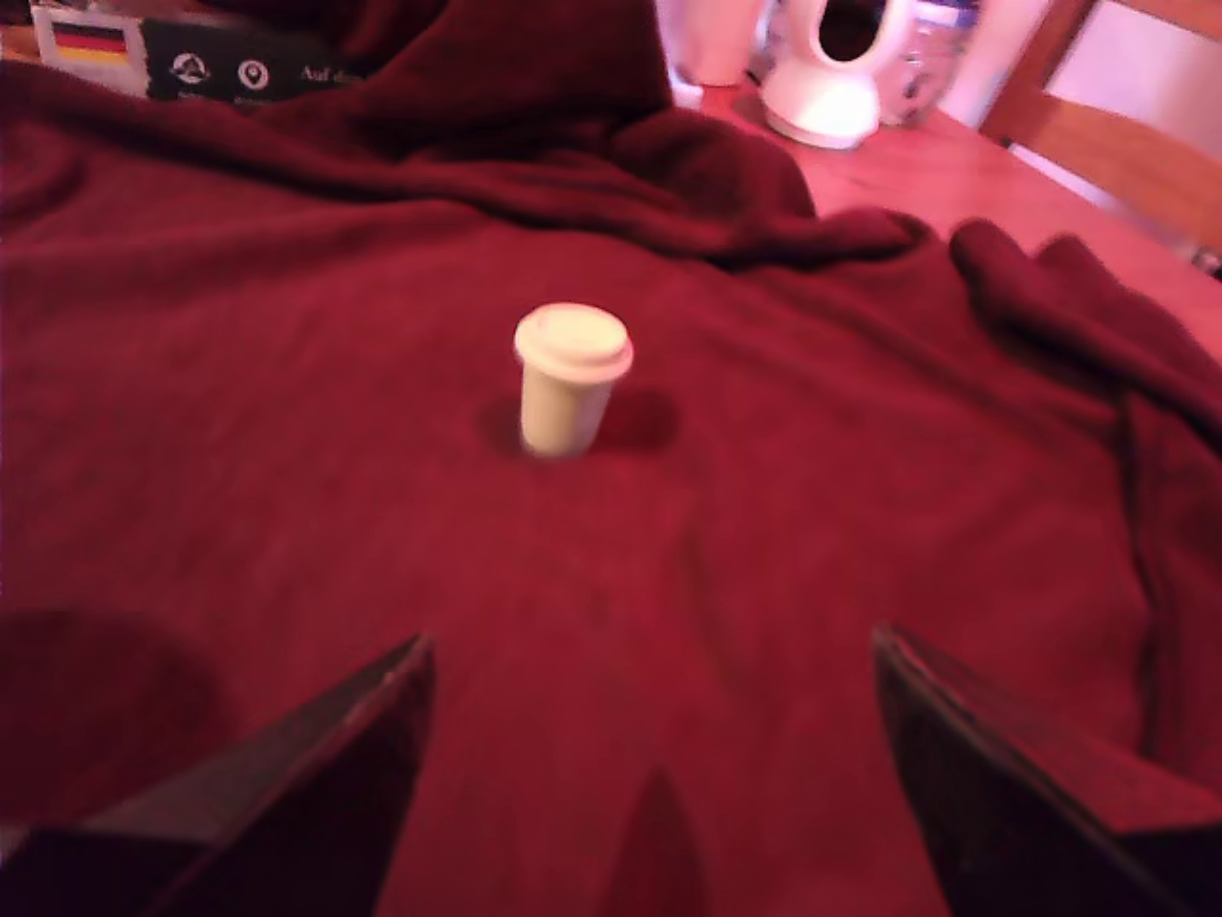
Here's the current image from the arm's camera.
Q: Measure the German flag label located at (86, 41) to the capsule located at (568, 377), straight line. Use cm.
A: 28.3
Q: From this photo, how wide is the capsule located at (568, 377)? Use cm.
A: 2.9
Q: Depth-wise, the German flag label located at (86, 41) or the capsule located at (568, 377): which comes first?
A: capsule
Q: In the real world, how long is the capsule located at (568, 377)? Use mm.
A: 47
